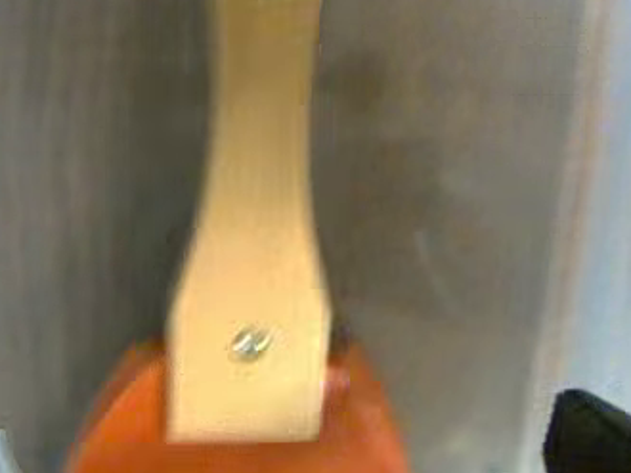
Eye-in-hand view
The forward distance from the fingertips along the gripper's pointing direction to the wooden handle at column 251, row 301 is 2.0 inches.
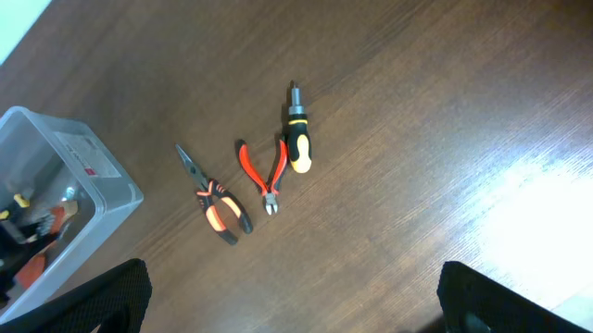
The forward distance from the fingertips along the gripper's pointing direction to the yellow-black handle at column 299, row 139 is 11.5 inches.
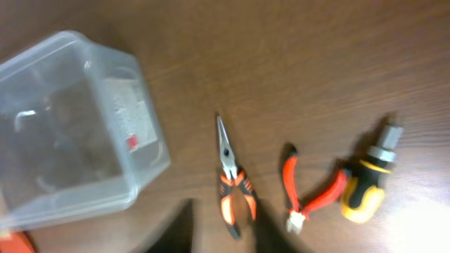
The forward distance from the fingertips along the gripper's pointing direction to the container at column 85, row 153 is 9.6 inches.
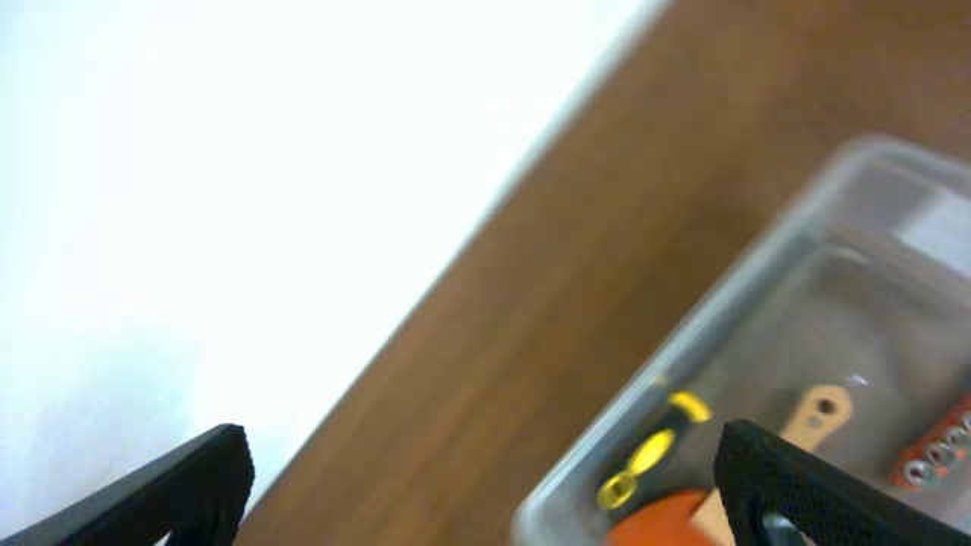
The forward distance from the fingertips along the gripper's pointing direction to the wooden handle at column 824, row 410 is 7.4 inches.
